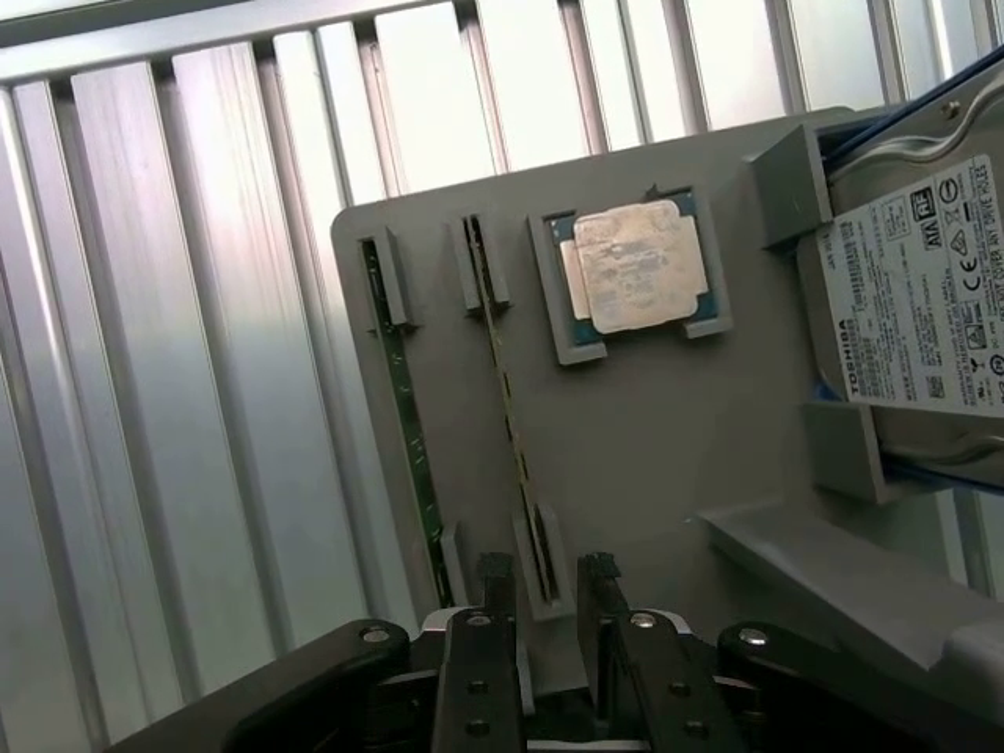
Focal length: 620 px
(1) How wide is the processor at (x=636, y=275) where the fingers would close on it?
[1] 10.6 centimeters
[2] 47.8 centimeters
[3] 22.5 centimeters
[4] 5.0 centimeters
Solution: [4] 5.0 centimeters
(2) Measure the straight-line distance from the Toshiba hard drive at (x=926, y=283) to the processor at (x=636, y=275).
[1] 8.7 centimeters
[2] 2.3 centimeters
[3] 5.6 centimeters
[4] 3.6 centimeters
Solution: [1] 8.7 centimeters
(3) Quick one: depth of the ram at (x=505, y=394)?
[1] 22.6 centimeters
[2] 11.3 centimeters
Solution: [1] 22.6 centimeters
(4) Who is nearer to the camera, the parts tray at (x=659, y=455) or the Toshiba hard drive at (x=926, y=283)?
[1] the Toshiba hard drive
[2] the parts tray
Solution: [1] the Toshiba hard drive
